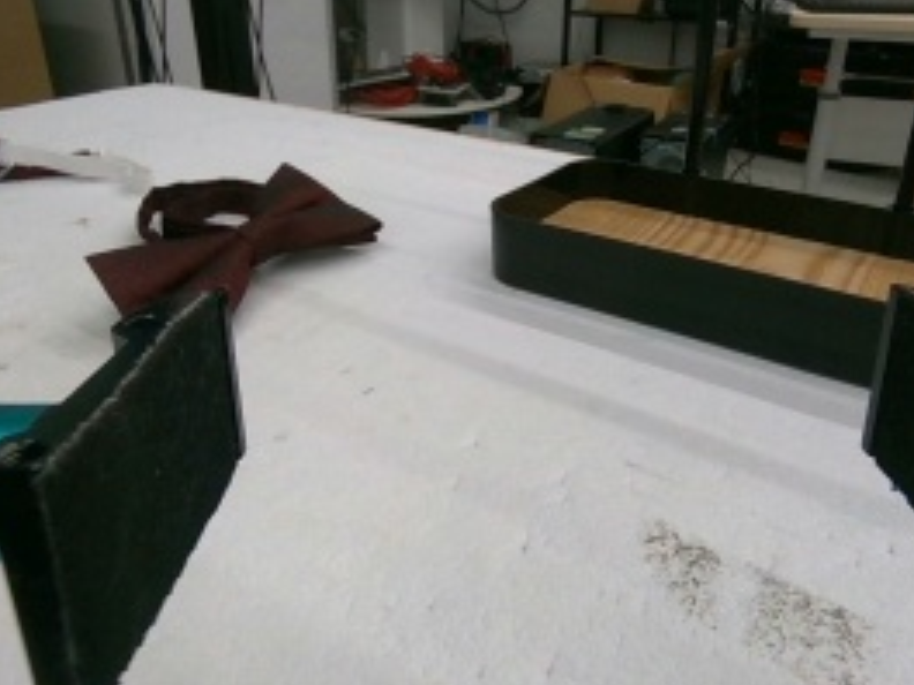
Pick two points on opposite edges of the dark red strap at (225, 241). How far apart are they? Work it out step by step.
Real span ~ 11.7 cm
Endpoints: (92, 263), (375, 217)
Span in the image = sqrt((375 - 92)**2 + (263 - 217)**2) = 287 px
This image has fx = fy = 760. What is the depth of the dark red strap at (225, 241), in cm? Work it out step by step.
Distance = focal length * real span / span in the image = 760 * 11.7 / 287 = 31.0 cm
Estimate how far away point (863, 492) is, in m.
0.197
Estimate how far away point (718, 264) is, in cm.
25.4
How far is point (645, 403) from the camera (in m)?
0.235
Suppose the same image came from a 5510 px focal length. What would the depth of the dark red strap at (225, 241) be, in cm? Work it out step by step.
Distance = focal length * real span / span in the image = 5510 * 11.7 / 287 = 224.6 cm
